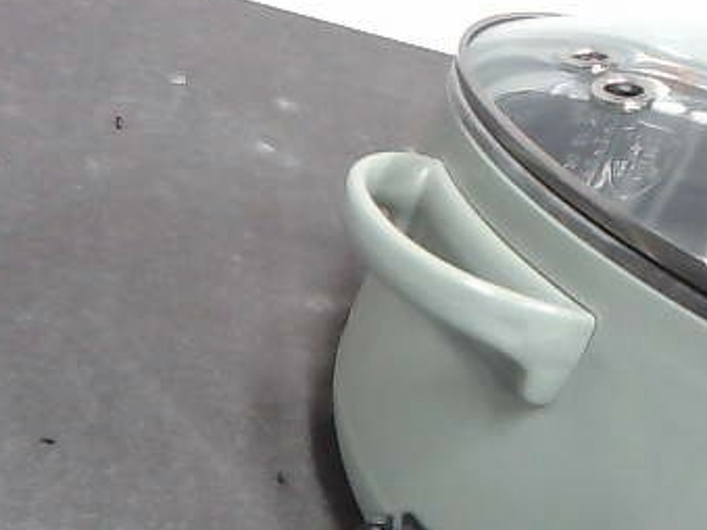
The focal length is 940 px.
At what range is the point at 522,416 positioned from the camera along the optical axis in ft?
0.722

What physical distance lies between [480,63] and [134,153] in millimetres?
238

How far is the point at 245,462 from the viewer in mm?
309

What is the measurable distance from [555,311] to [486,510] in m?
0.060

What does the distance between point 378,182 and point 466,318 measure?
0.047 meters

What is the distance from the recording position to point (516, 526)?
0.226m

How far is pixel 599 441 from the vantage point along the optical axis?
205 millimetres

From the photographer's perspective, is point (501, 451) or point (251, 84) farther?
point (251, 84)

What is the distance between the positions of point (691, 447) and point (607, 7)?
0.685 metres

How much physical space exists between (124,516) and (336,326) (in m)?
0.141

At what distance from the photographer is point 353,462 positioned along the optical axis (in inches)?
11.48

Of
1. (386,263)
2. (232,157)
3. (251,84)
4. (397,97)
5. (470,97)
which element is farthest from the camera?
(397,97)

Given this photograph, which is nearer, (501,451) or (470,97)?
(501,451)

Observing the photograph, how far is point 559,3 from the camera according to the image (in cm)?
80.5

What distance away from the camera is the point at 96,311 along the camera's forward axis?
358 mm

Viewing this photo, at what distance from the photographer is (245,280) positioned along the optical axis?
40.5cm

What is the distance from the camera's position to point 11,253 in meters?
0.375

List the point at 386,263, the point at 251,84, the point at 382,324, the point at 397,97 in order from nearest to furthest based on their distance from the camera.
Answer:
the point at 386,263 < the point at 382,324 < the point at 251,84 < the point at 397,97

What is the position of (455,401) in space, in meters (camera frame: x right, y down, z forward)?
(0.026, 0.035, 0.240)

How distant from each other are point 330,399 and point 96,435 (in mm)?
87

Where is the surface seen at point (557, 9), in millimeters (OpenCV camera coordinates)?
(171, -212, 808)

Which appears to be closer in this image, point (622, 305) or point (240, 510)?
point (622, 305)

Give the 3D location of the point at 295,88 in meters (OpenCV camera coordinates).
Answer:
(-0.037, -0.112, 0.621)
